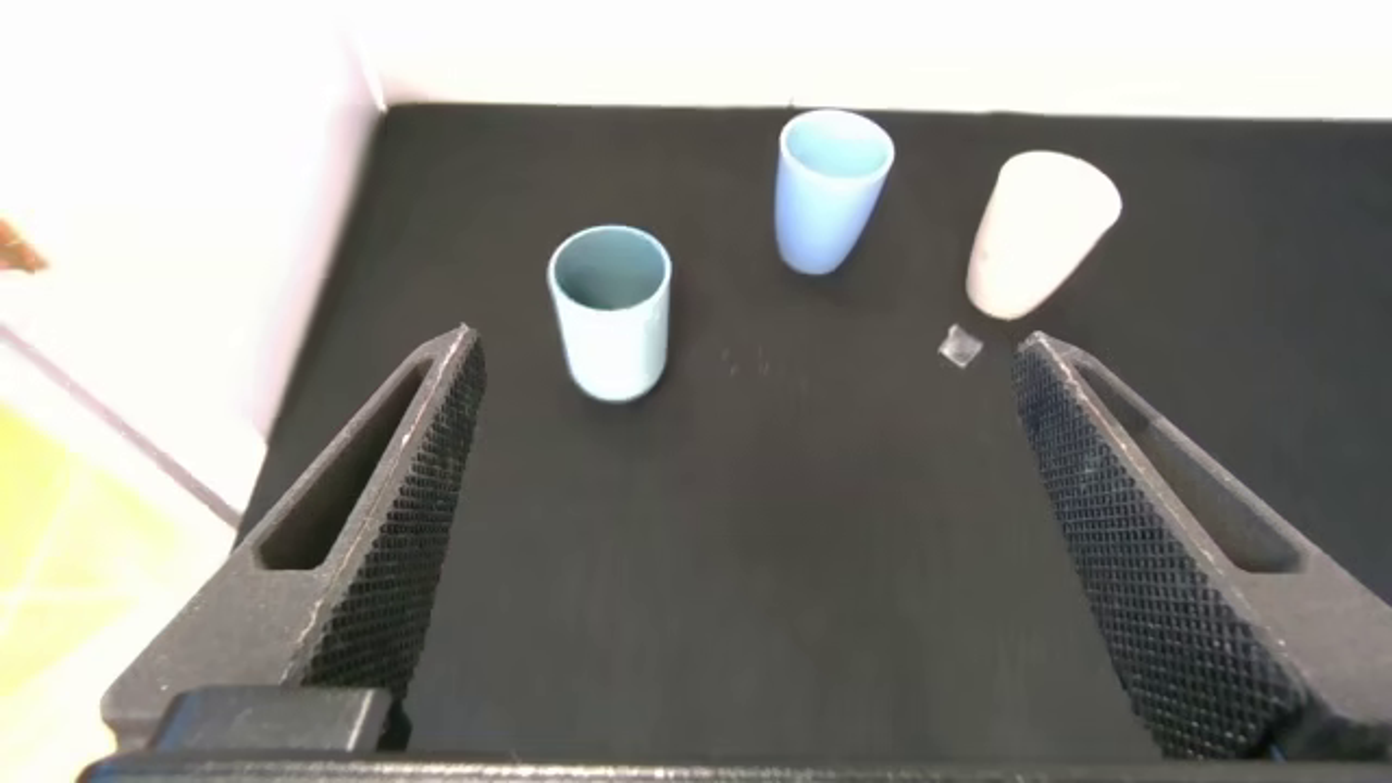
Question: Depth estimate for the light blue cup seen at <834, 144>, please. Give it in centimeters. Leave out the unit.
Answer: 51.1

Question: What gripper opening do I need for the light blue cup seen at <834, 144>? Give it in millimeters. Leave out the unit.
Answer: 70

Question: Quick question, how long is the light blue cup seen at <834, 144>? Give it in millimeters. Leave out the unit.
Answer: 115

